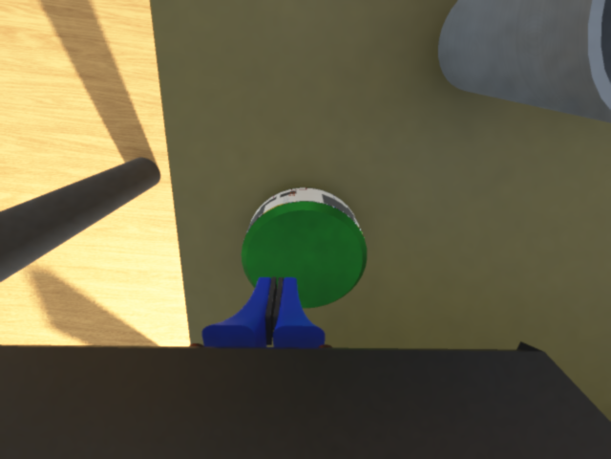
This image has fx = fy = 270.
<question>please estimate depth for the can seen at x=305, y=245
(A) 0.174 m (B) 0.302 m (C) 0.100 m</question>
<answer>(A) 0.174 m</answer>
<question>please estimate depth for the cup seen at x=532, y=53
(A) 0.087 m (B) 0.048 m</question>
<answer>(A) 0.087 m</answer>
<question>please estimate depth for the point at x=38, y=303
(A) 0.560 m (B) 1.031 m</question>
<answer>(B) 1.031 m</answer>
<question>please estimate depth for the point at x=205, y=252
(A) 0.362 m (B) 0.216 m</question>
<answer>(B) 0.216 m</answer>
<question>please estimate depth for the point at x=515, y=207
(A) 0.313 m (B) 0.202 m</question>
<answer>(B) 0.202 m</answer>
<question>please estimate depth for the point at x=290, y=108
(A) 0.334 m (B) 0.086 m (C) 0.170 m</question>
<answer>(C) 0.170 m</answer>
